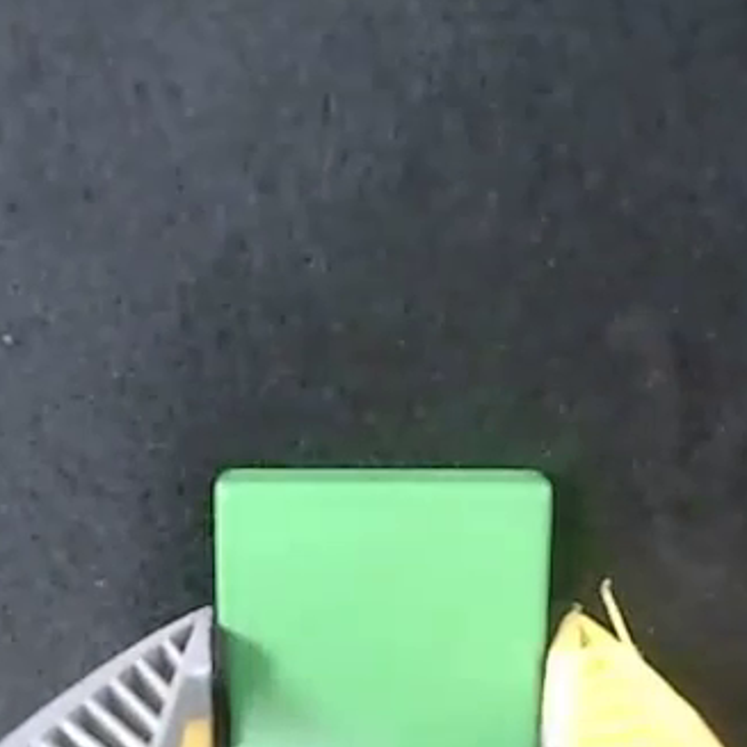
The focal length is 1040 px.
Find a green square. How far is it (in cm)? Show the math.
Position in the image: (380, 592)
Opposite edges: (222, 630), (544, 630)
Span in the image = 544 - 222 = 322 px
Physical span ≈ 3.3 cm
Depth = focal length × physical span / span in the image = 1040 × 3.3 / 322 = 10.7 cm
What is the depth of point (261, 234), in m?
0.098
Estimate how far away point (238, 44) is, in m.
0.094
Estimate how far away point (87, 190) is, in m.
0.097
